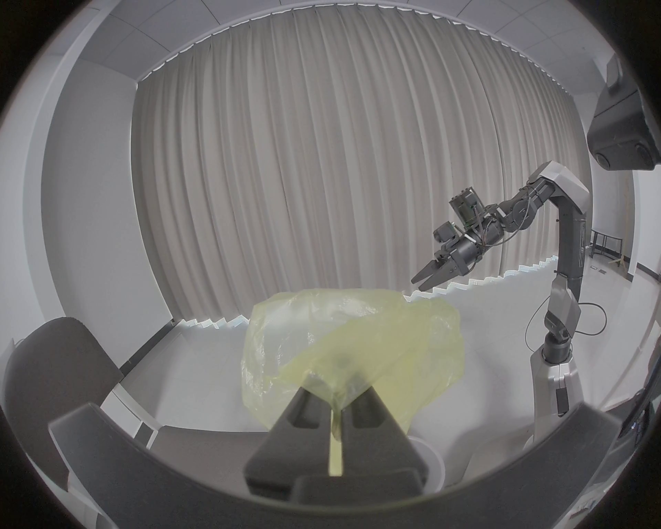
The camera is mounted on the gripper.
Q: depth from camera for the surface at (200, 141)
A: 106.6 cm
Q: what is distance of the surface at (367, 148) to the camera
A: 110.1 cm
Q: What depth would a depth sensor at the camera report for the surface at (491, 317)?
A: 97.8 cm
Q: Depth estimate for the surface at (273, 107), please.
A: 101.5 cm
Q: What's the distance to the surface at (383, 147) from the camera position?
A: 109.4 cm
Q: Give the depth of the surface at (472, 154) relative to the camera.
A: 108.2 cm
